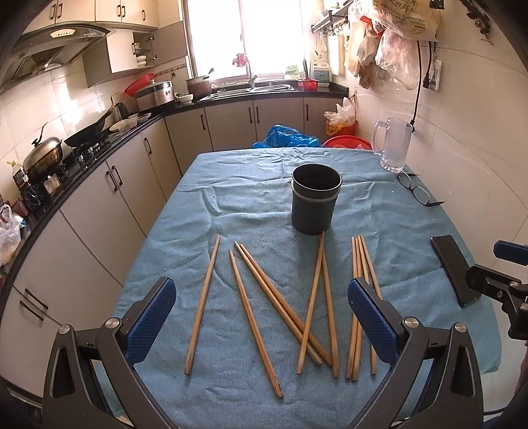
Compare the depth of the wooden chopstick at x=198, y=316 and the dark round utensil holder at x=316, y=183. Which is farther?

The dark round utensil holder.

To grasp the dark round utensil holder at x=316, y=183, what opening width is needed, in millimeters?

69 millimeters.

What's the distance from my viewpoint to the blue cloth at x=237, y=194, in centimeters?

45.6 centimeters.

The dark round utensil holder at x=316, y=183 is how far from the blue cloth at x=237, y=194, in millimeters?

187 millimeters.

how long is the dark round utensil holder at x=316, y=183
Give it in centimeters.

12.4 centimeters.

